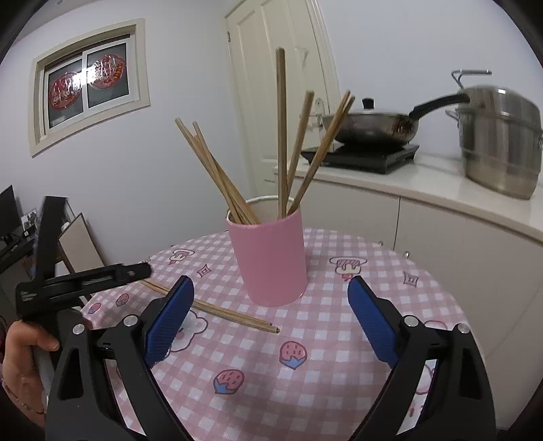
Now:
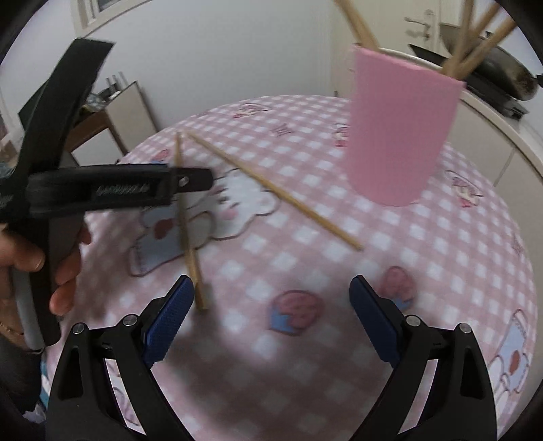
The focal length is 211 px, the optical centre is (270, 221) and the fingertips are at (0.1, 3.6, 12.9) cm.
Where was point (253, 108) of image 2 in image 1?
[182, 253]
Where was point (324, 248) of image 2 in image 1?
[239, 343]
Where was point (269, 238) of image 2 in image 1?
[205, 346]
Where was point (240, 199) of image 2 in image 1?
[184, 326]
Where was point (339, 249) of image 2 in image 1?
[248, 342]
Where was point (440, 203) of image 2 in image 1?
[323, 287]
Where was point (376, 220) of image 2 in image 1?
[271, 318]
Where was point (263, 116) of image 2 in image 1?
[190, 260]
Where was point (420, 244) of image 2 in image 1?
[306, 322]
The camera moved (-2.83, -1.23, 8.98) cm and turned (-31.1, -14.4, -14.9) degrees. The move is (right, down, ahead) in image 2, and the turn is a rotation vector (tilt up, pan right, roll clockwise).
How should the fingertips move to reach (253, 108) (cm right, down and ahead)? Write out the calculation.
Same point in image 1: (182, 253)
Lens distortion: too large to triangulate
Depth ≈ 26.2 cm
Right of the camera ≈ -2.4 cm
Down from the camera ≈ -15.8 cm
Offset = (right, down, depth) − fingertips = (-2.4, -15.8, 26.2) − (0.1, 3.6, 12.9) = (-2.5, -19.4, 13.3) cm
Would the fingertips close on that exact spot? no
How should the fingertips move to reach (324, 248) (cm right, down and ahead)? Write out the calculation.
Same point in image 1: (239, 343)
Lens distortion: too large to triangulate
Depth ≈ 12.6 cm
Right of the camera = (x − centre x) × depth ÷ focal length = (324 − 270) × 12.6 ÷ 211 = 3.2 cm
Down from the camera = (y − centre y) × depth ÷ focal length = (248 − 221) × 12.6 ÷ 211 = 1.6 cm
Offset = (right, down, depth) − fingertips = (3.2, 1.6, 12.6) − (0.1, 3.6, 12.9) = (3.1, -2.0, -0.3) cm
Would the fingertips close on that exact spot? no
